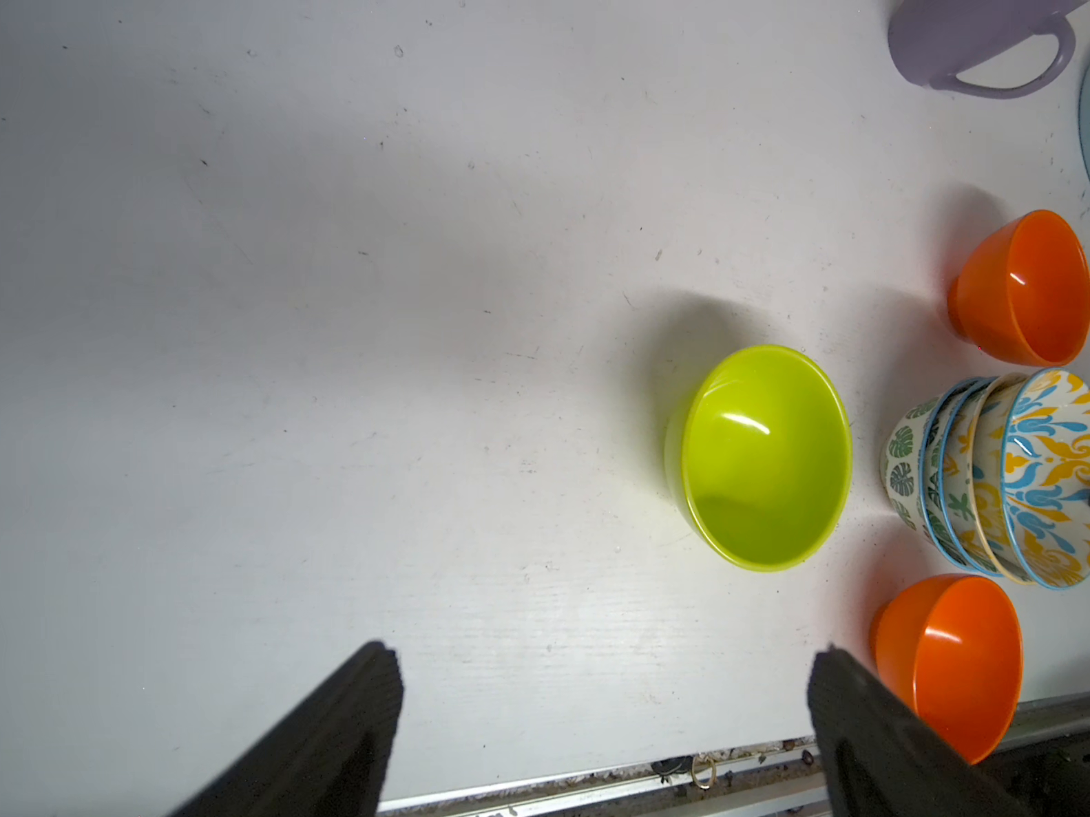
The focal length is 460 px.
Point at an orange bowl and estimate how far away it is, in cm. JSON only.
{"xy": [945, 634], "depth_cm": 33.8}
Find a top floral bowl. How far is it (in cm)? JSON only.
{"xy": [1060, 457], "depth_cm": 29.8}
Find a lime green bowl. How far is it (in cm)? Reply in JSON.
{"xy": [757, 442], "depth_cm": 28.8}
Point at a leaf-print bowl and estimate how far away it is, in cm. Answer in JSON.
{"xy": [936, 437], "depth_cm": 28.9}
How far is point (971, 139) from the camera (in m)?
0.41
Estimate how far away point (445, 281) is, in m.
0.24
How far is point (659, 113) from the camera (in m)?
0.29
